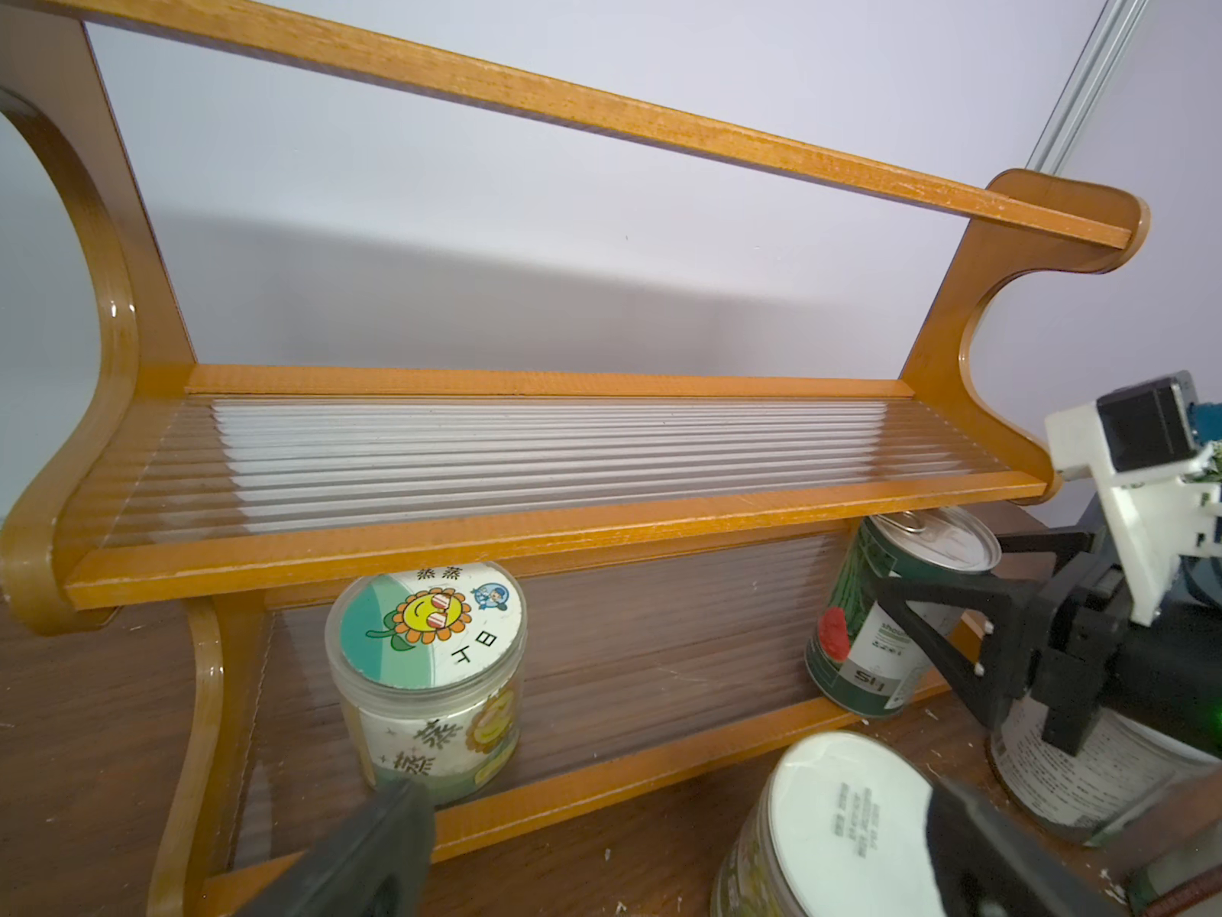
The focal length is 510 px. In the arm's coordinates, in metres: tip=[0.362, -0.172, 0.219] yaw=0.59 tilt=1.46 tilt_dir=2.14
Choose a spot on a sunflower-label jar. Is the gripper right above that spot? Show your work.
Sunflower-label jar: pixel (428, 651)
Going straight down, the gripper lands at: (635, 898)
Error right in the image ≈ -0.086 m
Error up in the image ≈ 0.098 m
Image right, in the arm's axes = (cos(yaw), sin(yaw)) = (cos(0.59), sin(0.59)) = (0.831, 0.556)
Image up, in the arm's axes = (-sin(yaw), cos(yaw)) = (-0.556, 0.831)
Move = error right × image right + error up × image up = -0.086 × (0.831, 0.556) + 0.098 × (-0.556, 0.831) = (-0.126, 0.034) m
New position = tip + move = (0.362, -0.172) + (-0.126, 0.034) = (0.236, -0.138) m
Distance to move = √((-0.126)² + 0.034²) = 0.131 m
Lined up (within 0.02 m)? 0.131 ≥ 0.02, so no
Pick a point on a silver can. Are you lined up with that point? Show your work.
Silver can: pixel (883, 626)
Going straight down, the gripper lands at: (635, 898)
Error right in the image ≈ 0.145 m
Error up in the image ≈ 0.158 m
Image right, in the arm's axes = (cos(yaw), sin(yaw)) = (cos(0.59), sin(0.59)) = (0.831, 0.556)
Image up, in the arm's axes = (-sin(yaw), cos(yaw)) = (-0.556, 0.831)
Move = error right × image right + error up × image up = 0.145 × (0.831, 0.556) + 0.158 × (-0.556, 0.831) = (0.033, 0.212) m
New position = tip + move = (0.362, -0.172) + (0.033, 0.212) = (0.395, 0.040) m
Distance to move = √(0.033² + 0.212²) = 0.215 m
Lined up (within 0.02 m)? 0.215 ≥ 0.02, so no
